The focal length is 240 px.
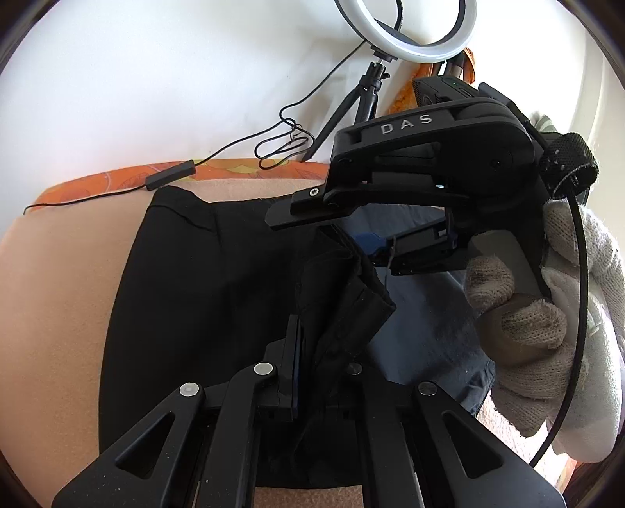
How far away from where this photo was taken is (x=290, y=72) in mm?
273

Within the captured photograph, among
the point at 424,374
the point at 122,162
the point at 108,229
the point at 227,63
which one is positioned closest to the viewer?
the point at 424,374

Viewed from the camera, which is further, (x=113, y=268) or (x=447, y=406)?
(x=113, y=268)

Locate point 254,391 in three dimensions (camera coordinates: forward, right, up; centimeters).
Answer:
(6.8, -1.7, -4.3)

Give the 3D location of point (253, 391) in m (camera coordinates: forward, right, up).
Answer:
(0.067, -0.017, -0.043)

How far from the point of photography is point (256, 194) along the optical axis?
11.03 inches

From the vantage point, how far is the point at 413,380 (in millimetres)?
154

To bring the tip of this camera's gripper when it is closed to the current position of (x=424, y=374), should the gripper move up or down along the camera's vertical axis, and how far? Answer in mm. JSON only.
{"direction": "down", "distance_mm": 57}

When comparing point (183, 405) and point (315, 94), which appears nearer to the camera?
point (183, 405)

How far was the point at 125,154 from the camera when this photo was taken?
0.276m

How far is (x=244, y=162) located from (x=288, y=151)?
77 millimetres

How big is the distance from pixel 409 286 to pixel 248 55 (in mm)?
356

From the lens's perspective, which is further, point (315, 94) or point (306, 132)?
point (306, 132)

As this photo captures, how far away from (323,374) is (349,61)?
399 millimetres

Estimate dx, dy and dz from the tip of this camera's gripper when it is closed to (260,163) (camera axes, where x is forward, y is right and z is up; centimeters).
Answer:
(21.9, -7.4, 18.2)

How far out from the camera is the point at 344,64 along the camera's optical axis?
10.94 inches

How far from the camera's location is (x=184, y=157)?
323mm

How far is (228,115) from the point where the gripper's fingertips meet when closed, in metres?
0.322

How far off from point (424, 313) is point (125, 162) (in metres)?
0.460

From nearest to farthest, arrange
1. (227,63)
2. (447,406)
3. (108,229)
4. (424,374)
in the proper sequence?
(447,406)
(424,374)
(108,229)
(227,63)

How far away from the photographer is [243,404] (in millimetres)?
61

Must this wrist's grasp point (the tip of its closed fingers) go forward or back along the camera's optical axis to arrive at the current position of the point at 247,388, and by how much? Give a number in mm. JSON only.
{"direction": "back", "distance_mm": 62}

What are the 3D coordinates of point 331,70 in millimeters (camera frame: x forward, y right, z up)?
(283, 36, 285)

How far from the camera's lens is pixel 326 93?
31.2cm

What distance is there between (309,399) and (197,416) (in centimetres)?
4.3

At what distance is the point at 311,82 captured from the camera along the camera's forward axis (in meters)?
0.292

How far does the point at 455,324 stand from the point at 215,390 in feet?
0.665
